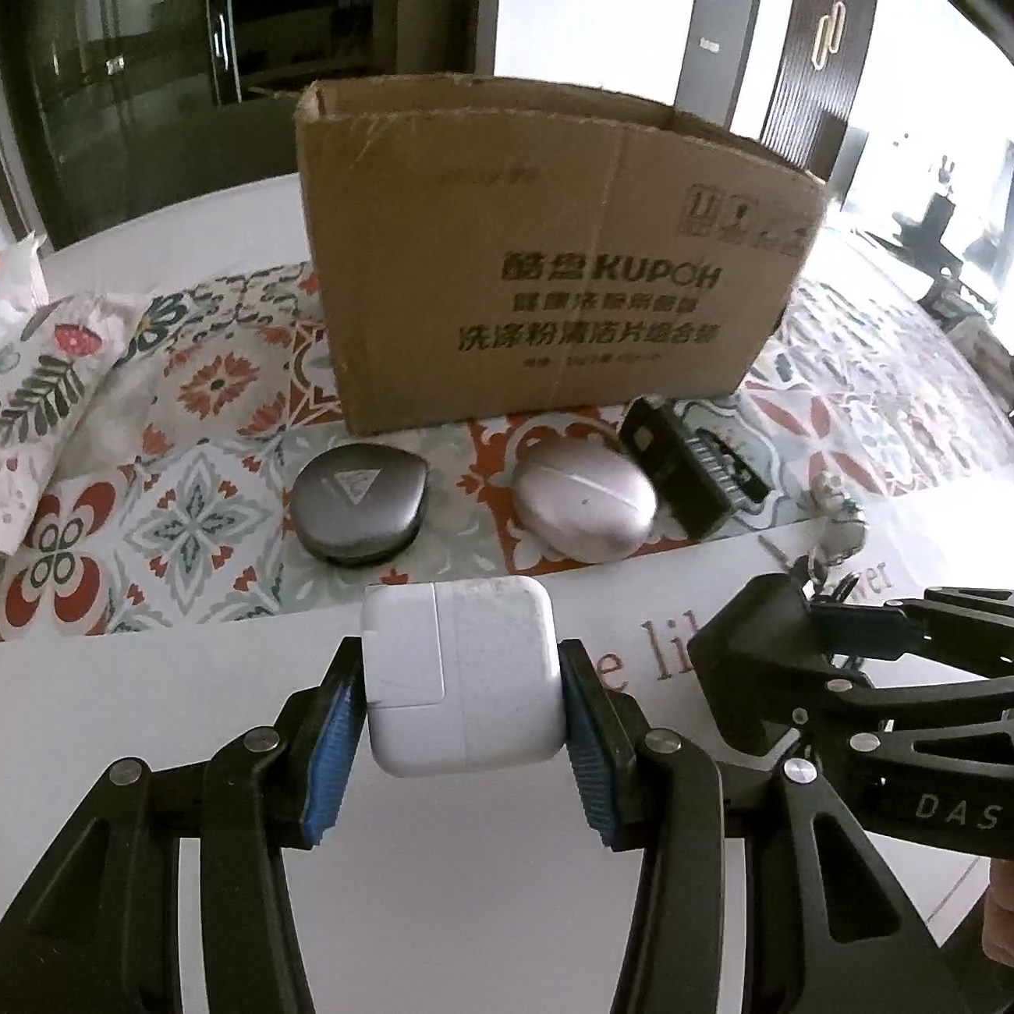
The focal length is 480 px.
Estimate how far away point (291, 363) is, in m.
0.254
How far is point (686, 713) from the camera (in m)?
0.165
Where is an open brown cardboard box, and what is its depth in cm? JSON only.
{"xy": [545, 258], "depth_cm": 15.2}
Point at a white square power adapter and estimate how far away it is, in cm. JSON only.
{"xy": [463, 687], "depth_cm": 9.6}
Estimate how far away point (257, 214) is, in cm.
38.7
